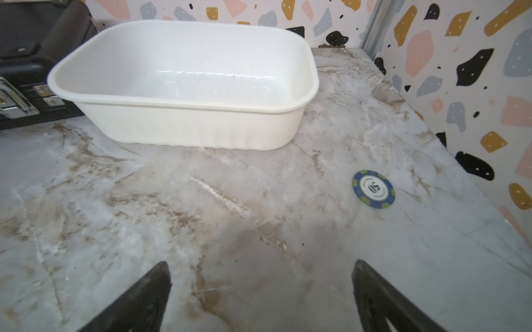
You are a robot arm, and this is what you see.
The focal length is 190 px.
[INFO] required lateral move for the white tub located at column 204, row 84: Left.
[INFO] forward gap from the jaw tips along the gripper's axis to the white tub: 23.5 centimeters.
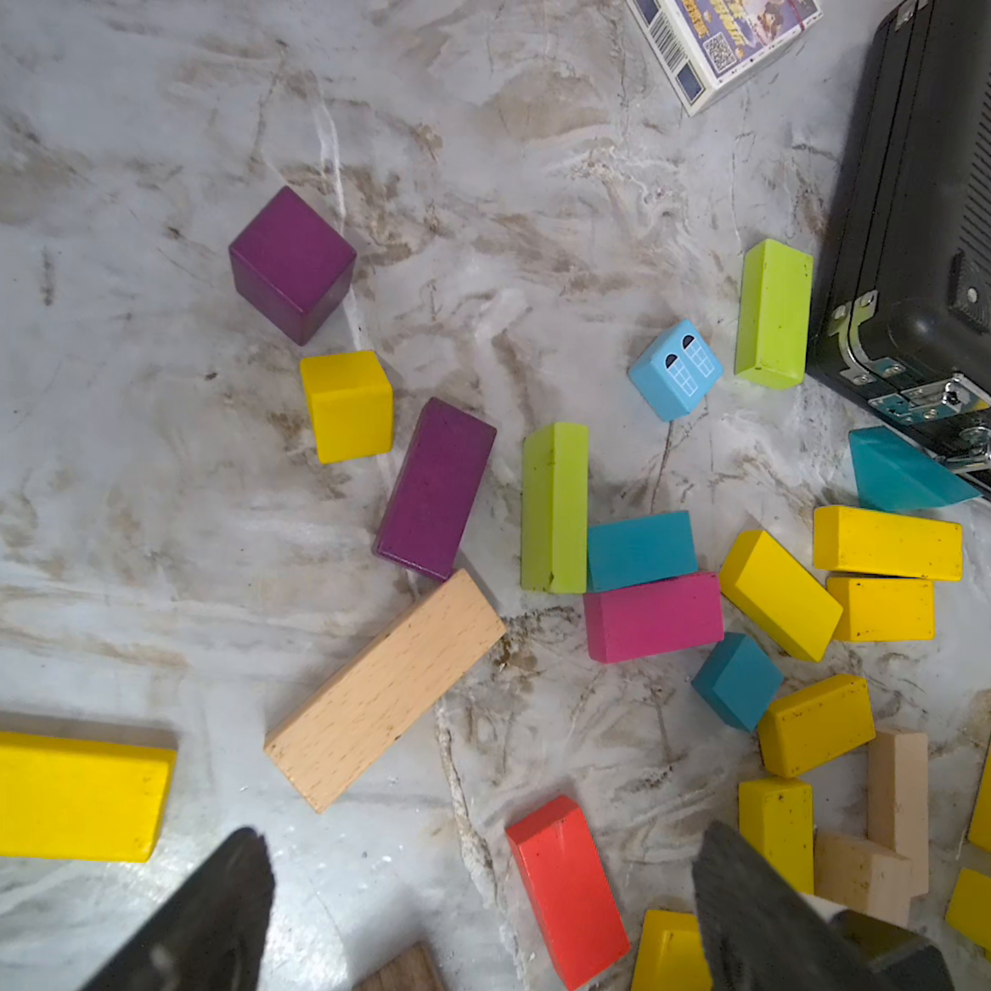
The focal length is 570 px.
[INFO] required lateral move for the purple block located at column 445, row 464: Left.
[INFO] forward gap from the jaw tips along the gripper's axis to the lime-green bar located at column 558, row 447: 14.0 centimeters.
